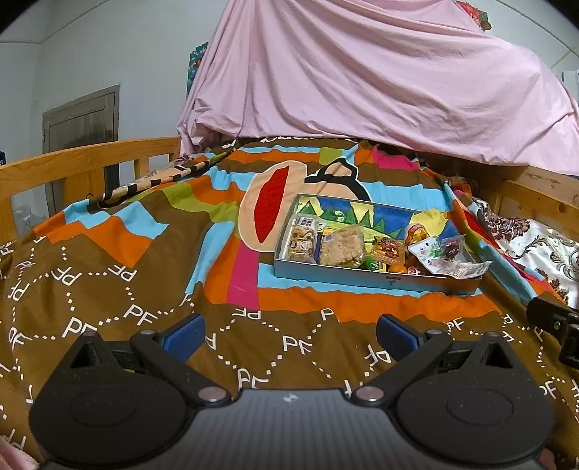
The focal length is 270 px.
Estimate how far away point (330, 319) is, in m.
0.292
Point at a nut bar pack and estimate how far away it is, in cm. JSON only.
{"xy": [302, 242], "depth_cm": 43.0}
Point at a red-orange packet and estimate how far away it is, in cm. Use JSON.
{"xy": [389, 250], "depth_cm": 46.3}
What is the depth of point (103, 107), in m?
1.107
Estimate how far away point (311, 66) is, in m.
0.788
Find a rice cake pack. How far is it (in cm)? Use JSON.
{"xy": [342, 246], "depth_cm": 43.2}
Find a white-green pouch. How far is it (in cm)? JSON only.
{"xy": [431, 253], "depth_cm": 43.0}
